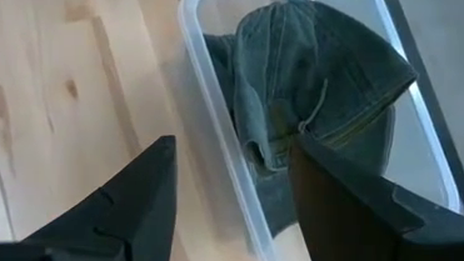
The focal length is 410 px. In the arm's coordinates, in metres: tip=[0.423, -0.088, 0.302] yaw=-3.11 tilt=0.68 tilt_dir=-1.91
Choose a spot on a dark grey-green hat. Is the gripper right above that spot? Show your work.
Dark grey-green hat: pixel (317, 64)
Where the gripper would land: (125, 189)
Error right in the image ≈ 0.159 m
Error up in the image ≈ 0.112 m
Image right, in the arm's axes = (cos(yaw), sin(yaw)) = (cos(-3.11), sin(-3.11)) = (-1.000, -0.032)
Image up, in the arm's axes = (-sin(yaw), cos(yaw)) = (0.032, -1.000)
Move = error right × image right + error up × image up = 0.159 × (-1.000, -0.032) + 0.112 × (0.032, -1.000) = (-0.155, -0.117) m
New position = tip + move = (0.423, -0.088) + (-0.155, -0.117) = (0.268, -0.205) m
Distance to move = √((-0.155)² + (-0.117)²) = 0.194 m
Lined up (within 0.02 m)? 0.194 ≥ 0.02, so no
